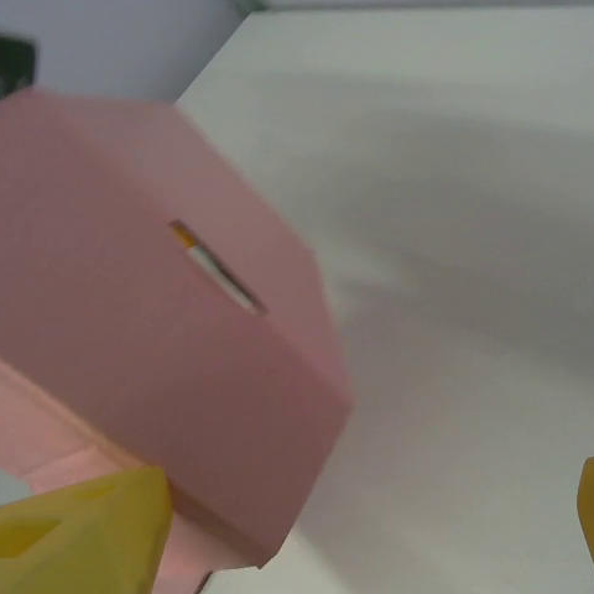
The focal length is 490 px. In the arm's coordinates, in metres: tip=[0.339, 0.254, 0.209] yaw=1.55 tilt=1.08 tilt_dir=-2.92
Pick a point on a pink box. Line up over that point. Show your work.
Pink box: pixel (126, 348)
Spot straight below the gripper: (527, 555)
Offset right in the image: about -0.046 m
Offset up in the image: about 0.026 m
Image right, in the arm's axes = (cos(yaw), sin(yaw)) = (cos(1.55), sin(1.55)) = (0.021, 1.000)
Image up, in the arm's axes = (-sin(yaw), cos(yaw)) = (-1.000, 0.021)
Move = offset right * image right + offset up * image up = -0.046 * (0.021, 1.000) + 0.026 * (-1.000, 0.021) = (-0.027, -0.045) m
New position = tip + move = (0.339, 0.254) + (-0.027, -0.045) = (0.312, 0.209) m
Length of the move = sqrt((-0.027)^2 + (-0.045)^2) = 0.052 m
Already lined up (within 0.02 m)? 0.052 >= 0.02, so no
